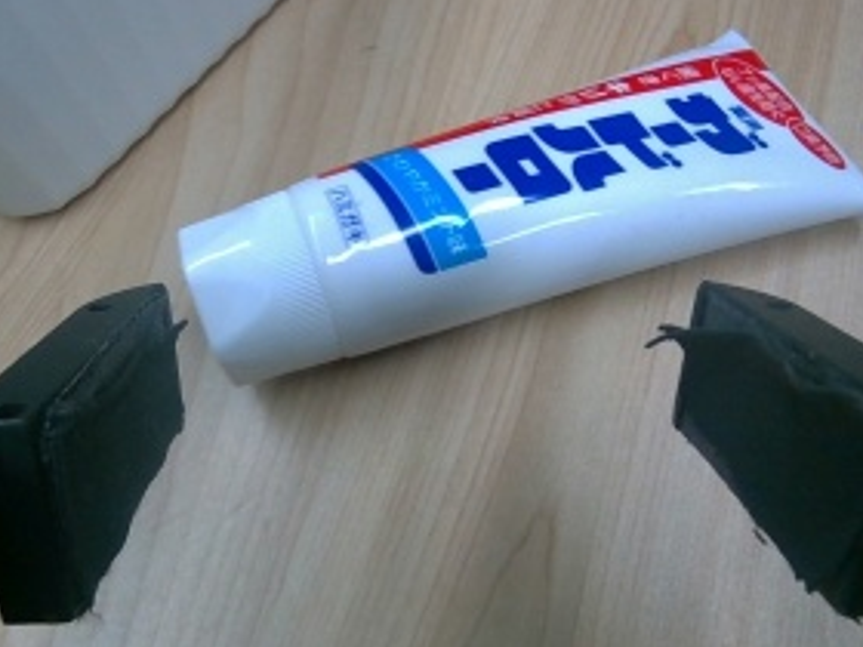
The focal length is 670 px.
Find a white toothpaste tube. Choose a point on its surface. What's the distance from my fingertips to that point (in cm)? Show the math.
Where the fingertips would meet: at (415, 310), depth ≈ 10.8 cm
White toothpaste tube: at (673, 161), depth ≈ 14.7 cm
Ahead = object depth − fingertip depth = 14.7 − 10.8 = 3.9 cm
Right of the fingertips ≈ 5.9 cm
Down from the fingertips ≈ -3.5 cm
Total distance = √(ahead² + right² + down²) = √(3.9² + 5.9² + (-3.5)²) = 7.9 cm
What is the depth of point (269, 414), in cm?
15.7
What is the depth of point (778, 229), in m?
0.152
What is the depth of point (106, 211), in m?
0.187
